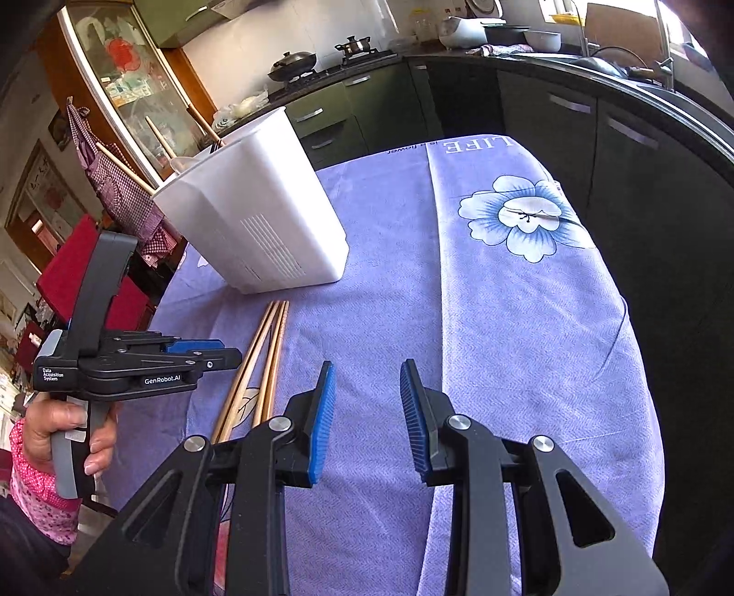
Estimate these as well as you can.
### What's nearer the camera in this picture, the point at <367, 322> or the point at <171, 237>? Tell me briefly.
That would be the point at <367, 322>.

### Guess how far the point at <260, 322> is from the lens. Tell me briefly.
Roughly 27.0 centimeters.

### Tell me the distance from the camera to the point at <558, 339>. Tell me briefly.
Maybe 16.0 centimeters.

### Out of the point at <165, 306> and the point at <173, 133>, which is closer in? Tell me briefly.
The point at <165, 306>, I think.

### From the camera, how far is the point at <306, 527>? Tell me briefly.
Around 14.0 centimeters.

